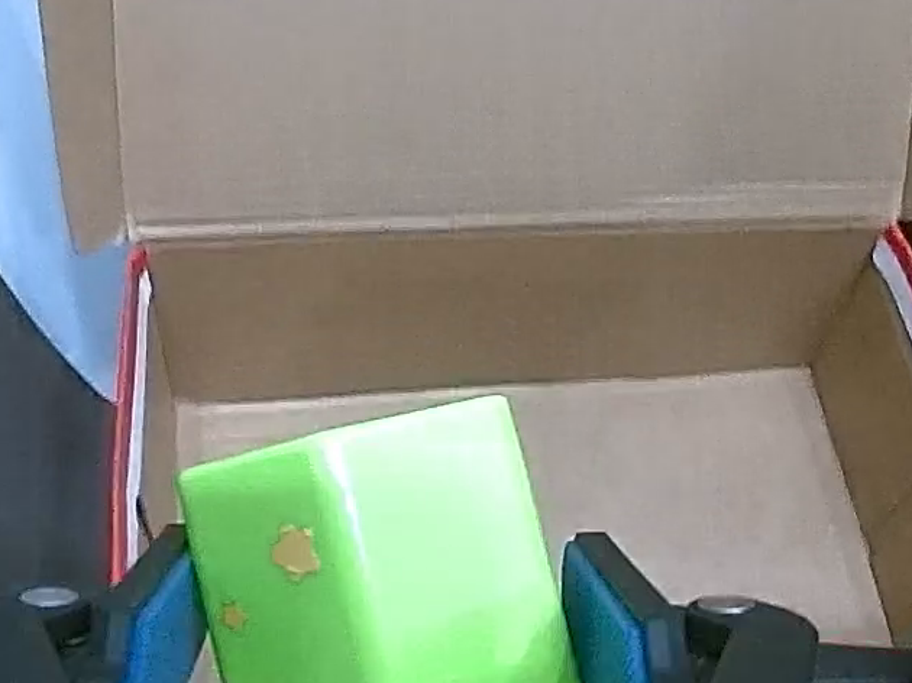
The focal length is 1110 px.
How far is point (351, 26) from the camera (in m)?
0.395
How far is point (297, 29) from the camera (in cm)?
39.6
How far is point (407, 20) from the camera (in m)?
0.393
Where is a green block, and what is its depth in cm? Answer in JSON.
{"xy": [382, 601], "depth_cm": 12.9}
